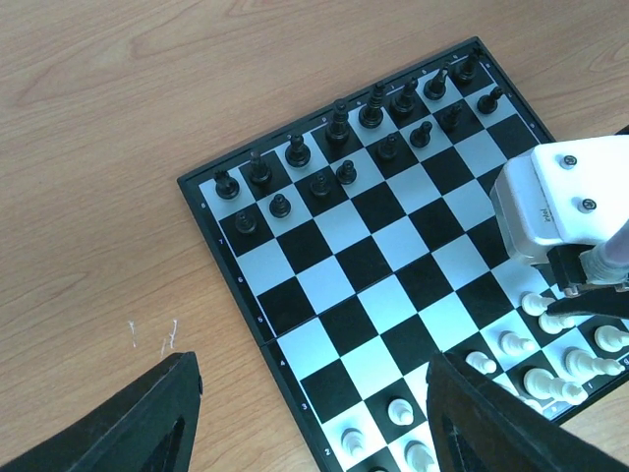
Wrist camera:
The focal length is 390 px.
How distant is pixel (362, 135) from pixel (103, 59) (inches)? Looks like 9.4 in.
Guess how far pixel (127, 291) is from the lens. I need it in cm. Roughly 28.9 cm.
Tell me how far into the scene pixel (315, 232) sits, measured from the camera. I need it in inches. Around 11.2 in.
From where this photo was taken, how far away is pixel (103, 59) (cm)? The depth is 33.7 cm.
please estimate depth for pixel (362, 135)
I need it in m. Roughly 0.304 m.
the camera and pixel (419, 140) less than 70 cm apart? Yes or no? Yes.
